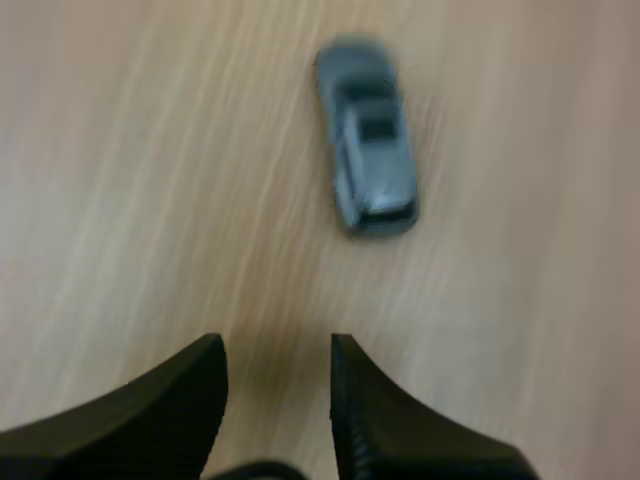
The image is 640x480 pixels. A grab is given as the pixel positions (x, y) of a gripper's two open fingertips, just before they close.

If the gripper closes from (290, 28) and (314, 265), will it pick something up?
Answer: No

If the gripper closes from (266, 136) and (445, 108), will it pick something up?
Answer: Yes

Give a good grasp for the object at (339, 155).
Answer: [[295, 148], [426, 131]]

